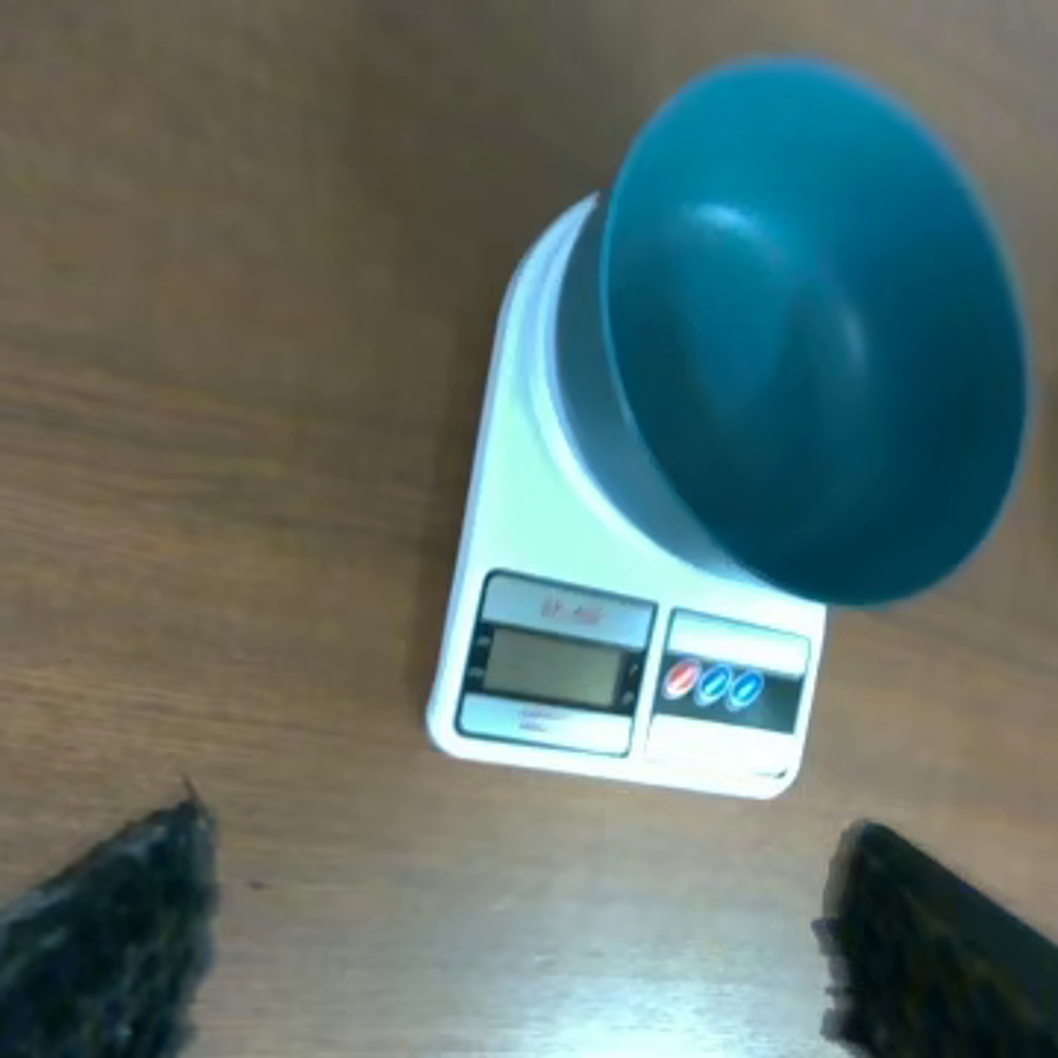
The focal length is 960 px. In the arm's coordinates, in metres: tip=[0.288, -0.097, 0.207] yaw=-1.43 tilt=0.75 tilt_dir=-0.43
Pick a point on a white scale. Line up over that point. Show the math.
White scale: at (630, 659)
Going straight down, the gripper lands at: (204, 740)
Offset right in the image ≈ 0.140 m
Offset up in the image ≈ 0.027 m
Image right, in the arm's axes = (cos(yaw), sin(yaw)) = (cos(-1.43), sin(-1.43)) = (0.140, -0.990)
Image up, in the arm's axes = (-sin(yaw), cos(yaw)) = (0.990, 0.140)
Move = offset right × image right + offset up × image up = 0.140 × (0.140, -0.990) + 0.027 × (0.990, 0.140) = (0.046, -0.135) m
Goal = tip + move = (0.288, -0.097) + (0.046, -0.135) = (0.334, -0.232) m
Length of the move = √(0.046² + (-0.135)²) = 0.143 m
Lined up before the move (within 0.02 m)? 0.143 ≥ 0.02, so no
